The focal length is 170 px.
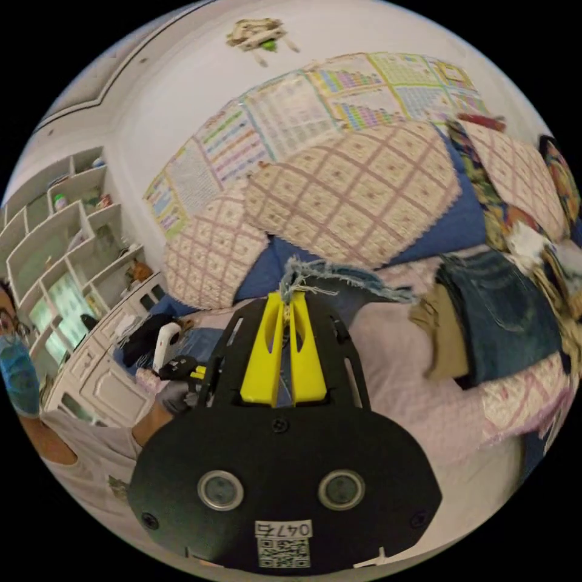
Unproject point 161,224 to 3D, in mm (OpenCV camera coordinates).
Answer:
(-1831, -980, 1829)

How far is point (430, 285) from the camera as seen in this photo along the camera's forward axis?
646 millimetres

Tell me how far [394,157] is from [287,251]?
0.84 meters

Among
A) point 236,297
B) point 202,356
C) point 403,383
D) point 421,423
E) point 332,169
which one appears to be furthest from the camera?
point 236,297

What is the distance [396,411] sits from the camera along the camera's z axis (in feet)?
1.21

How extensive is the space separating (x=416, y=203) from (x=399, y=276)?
397mm

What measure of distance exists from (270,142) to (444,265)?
5.070ft

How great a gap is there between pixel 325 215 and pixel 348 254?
0.805 feet

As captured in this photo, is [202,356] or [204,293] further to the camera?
[204,293]

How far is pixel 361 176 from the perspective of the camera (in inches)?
28.56

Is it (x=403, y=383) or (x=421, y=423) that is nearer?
(x=421, y=423)

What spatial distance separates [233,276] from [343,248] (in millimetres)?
786

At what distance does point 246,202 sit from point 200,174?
941 mm

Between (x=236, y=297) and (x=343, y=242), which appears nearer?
(x=343, y=242)

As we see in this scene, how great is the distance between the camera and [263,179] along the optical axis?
3.175 ft

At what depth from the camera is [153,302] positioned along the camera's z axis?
73.75 inches

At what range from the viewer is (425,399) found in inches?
13.65

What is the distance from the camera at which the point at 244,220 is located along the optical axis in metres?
1.09

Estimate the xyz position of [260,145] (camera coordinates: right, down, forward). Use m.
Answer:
(-0.290, -1.297, 1.137)

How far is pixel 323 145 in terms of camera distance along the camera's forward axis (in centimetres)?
75.7

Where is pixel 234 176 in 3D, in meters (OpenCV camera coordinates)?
(-0.567, -1.131, 1.344)

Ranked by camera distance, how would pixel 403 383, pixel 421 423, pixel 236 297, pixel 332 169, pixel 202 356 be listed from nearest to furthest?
1. pixel 421 423
2. pixel 403 383
3. pixel 332 169
4. pixel 202 356
5. pixel 236 297

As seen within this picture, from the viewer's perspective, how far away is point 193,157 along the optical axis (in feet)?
4.11
